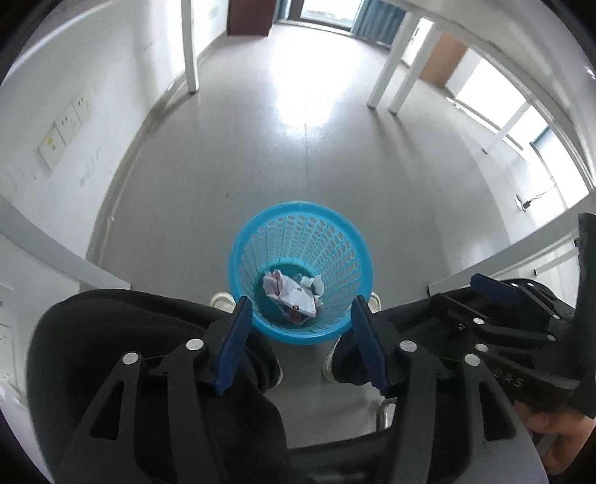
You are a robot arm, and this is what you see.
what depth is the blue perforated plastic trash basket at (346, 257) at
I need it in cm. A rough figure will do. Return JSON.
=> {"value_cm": 50}
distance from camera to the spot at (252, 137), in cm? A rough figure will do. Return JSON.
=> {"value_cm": 86}
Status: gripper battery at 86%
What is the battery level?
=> The gripper battery is at 86%.
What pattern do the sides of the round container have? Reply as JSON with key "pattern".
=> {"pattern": "perforated with rows of small holes"}
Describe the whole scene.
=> A wide-angle view looks down at a blue plastic basket with crumpled paper-like scraps inside, between the feet of a person in dark trousers. Black gripper jaws with blue pads reach in from the bottom, and another black device is held at the right. The room has a grey floor, white walls with outlets, and bright light from windows.
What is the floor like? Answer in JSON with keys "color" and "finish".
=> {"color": "grey", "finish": "smooth and shiny"}
